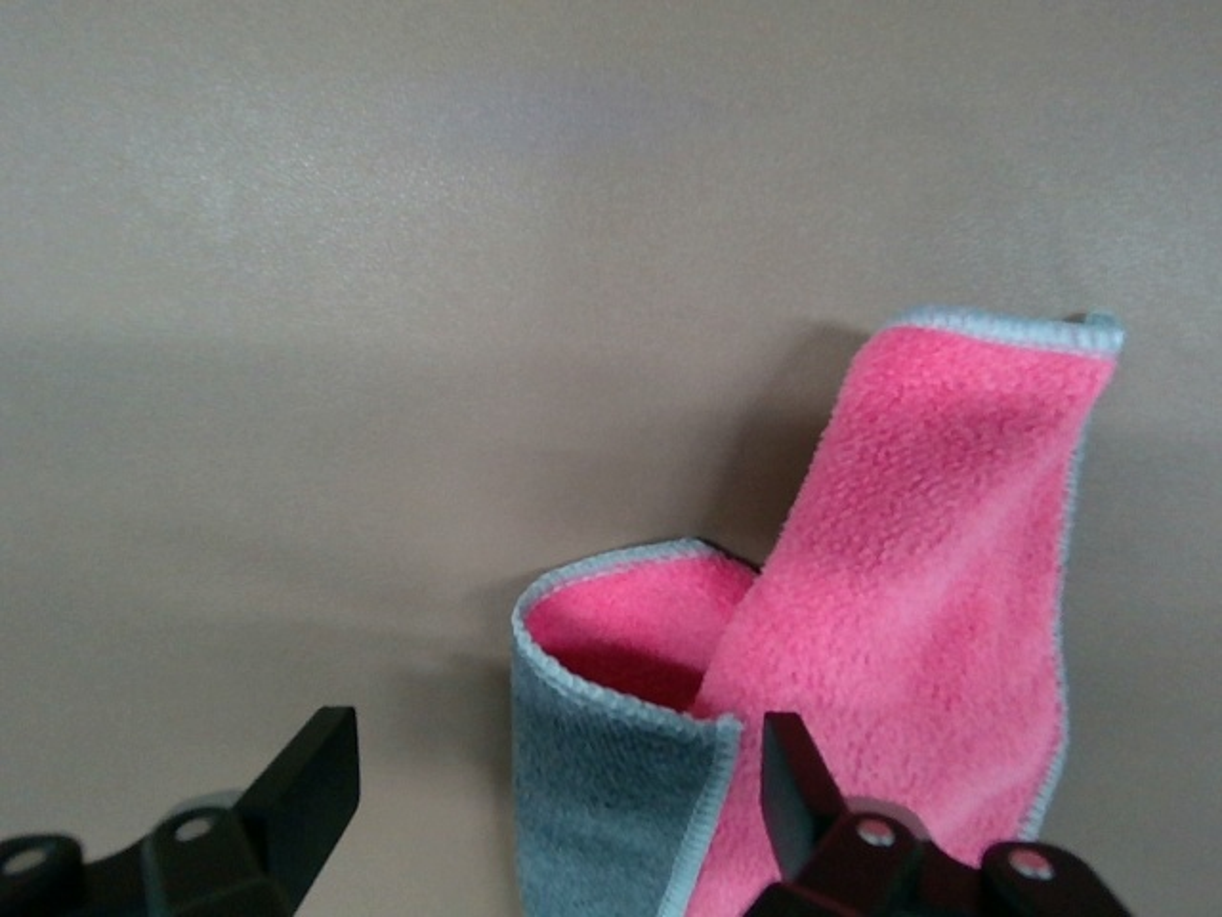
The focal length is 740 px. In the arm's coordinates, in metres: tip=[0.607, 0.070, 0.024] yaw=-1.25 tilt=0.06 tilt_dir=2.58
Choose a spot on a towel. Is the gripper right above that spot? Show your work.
Towel: at (898, 619)
Spot straight below the gripper: (567, 730)
Offset right in the image ~ 0.071 m
Offset up in the image ~ 0.026 m
Image right, in the arm's axes = (cos(yaw), sin(yaw)) = (cos(-1.25), sin(-1.25)) = (0.315, -0.949)
Image up, in the arm's axes = (-sin(yaw), cos(yaw)) = (0.949, 0.315)
Move = offset right * image right + offset up * image up = 0.071 * (0.315, -0.949) + 0.026 * (0.949, 0.315) = (0.047, -0.059) m
Goal = tip + move = (0.607, 0.070) + (0.047, -0.059) = (0.654, 0.011) m
Distance to move = sqrt(0.047**2 + (-0.059)**2) = 0.075 m
Lined up (within 0.02 m)? 0.075 >= 0.02, so no
